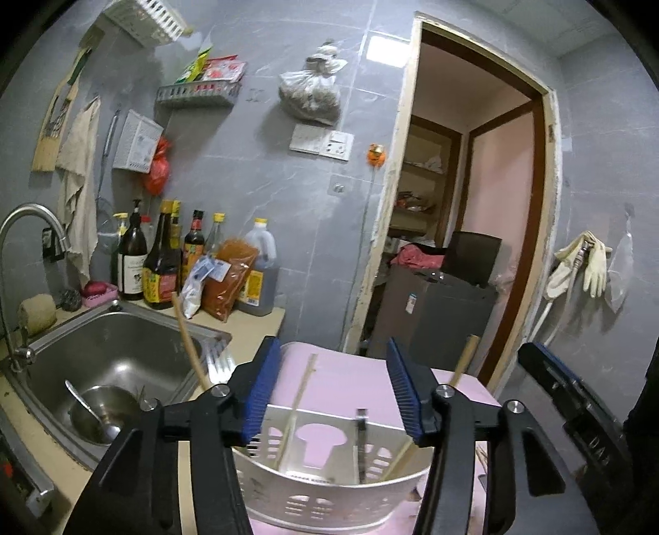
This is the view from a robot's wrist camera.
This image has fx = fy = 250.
* **camera proximity the wooden-handled utensil seen at column 188, row 342 vs pixel column 239, row 392:** pixel column 239, row 392
* **pixel column 482, row 359 depth from viewpoint:** 46.3 in
* **depth to pixel column 489, row 251:** 47.9 in
